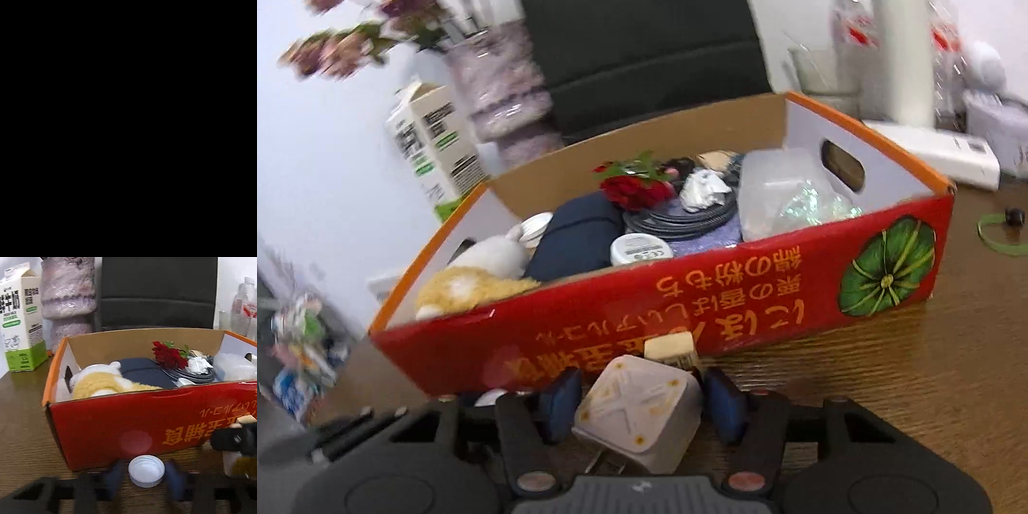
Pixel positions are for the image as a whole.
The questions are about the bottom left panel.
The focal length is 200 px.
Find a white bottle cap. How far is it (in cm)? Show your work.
Position in the image: (146, 471)
Opposite edges: (146, 454), (146, 488)
Span in pixels = 488 - 454 = 34 px
Actual span ~ 2.6 cm
Depth = focal length * actual span / span in pixels = 200 * 2.6 / 34 = 15.3 cm
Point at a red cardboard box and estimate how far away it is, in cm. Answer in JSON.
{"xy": [121, 428], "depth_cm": 14.8}
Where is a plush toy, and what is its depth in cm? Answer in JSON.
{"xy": [99, 383], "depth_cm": 15.9}
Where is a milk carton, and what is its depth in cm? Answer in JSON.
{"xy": [19, 319], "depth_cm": 29.3}
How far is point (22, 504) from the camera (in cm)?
6.1
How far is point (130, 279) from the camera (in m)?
0.34
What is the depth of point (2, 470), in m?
0.16
